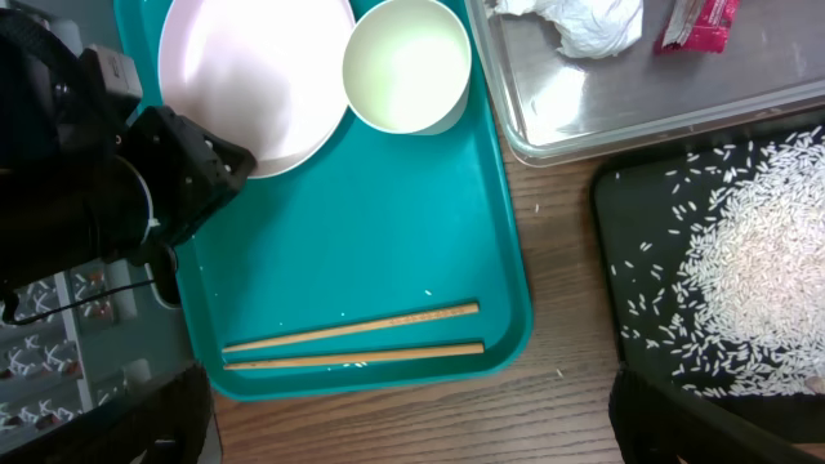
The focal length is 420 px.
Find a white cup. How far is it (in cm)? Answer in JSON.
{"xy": [407, 56], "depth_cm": 28.8}
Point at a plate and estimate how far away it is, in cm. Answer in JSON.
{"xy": [250, 56], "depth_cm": 35.7}
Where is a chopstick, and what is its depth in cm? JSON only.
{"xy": [445, 313], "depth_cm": 32.8}
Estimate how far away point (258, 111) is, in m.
0.358
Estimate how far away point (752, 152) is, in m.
0.264
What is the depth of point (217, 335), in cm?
39.2
